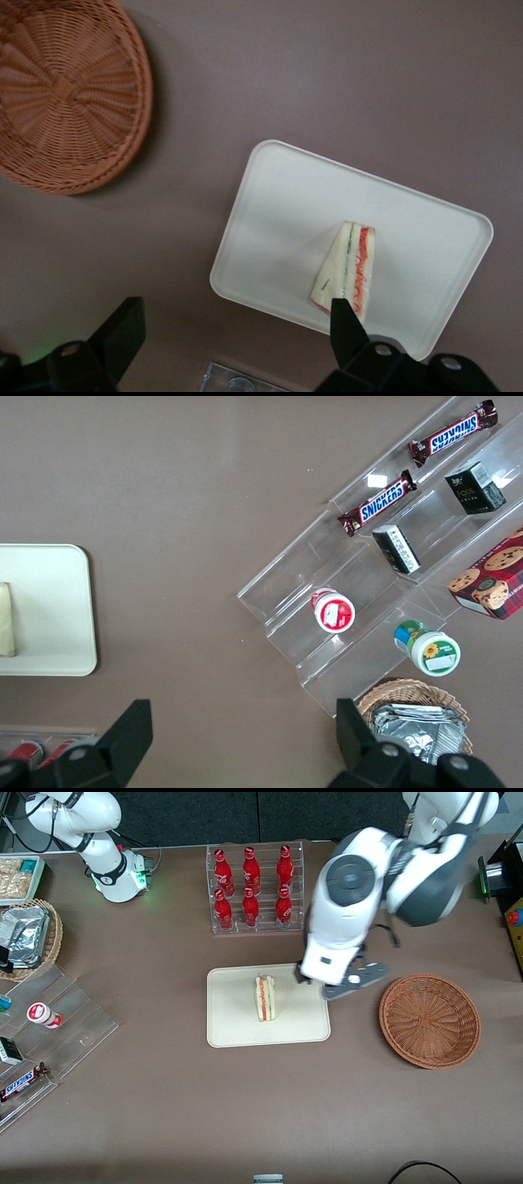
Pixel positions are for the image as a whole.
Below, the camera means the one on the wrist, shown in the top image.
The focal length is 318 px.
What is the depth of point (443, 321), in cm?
49.1
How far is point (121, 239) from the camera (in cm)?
51.0
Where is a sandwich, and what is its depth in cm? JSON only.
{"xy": [347, 268], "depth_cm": 44.7}
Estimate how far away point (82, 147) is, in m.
0.47
